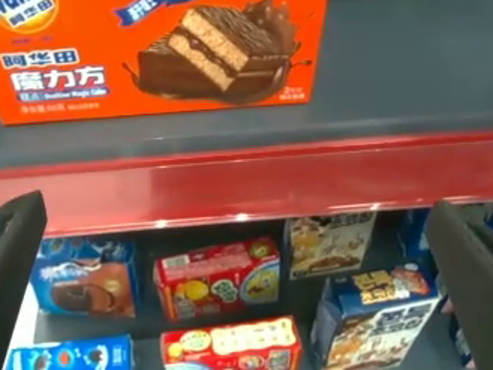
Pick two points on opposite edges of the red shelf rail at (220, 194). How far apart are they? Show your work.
Real size ~ 3.9 cm
Edge pixels: (217, 153), (223, 222)
Size in pixels = sqrt((223 - 217)**2 + (222 - 153)**2) = 69 px
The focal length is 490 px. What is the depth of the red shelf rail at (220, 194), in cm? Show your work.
Distance = focal length * real size / size in pixels = 490 * 3.9 / 69 = 27.7 cm
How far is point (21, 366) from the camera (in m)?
0.531
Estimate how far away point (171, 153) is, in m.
0.265
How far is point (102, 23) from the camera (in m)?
0.233
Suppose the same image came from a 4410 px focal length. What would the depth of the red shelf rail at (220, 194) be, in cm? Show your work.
Distance = focal length * real size / size in pixels = 4410 * 3.9 / 69 = 249.3 cm
